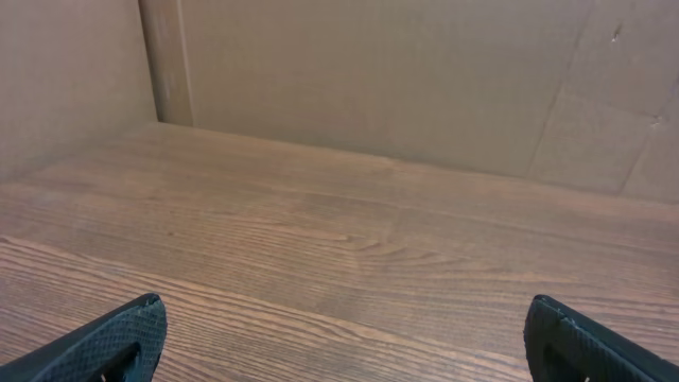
> Give the depth of the spot at pixel (x=226, y=232) relative to the camera. Report lengths in millimetres.
404 mm
> The spot at pixel (x=79, y=109) is it farther from camera than the spot at pixel (x=429, y=314)? Answer yes or no.
yes
> Is the spot at pixel (x=521, y=193) at less than 1000 mm from the camera? Answer yes or no.
yes
> Range to the spot at pixel (x=479, y=260), in millimetres?
391 mm
> how far the spot at pixel (x=25, y=343) from the spot at pixel (x=226, y=232)
Report lengths in millimetres.
190 mm
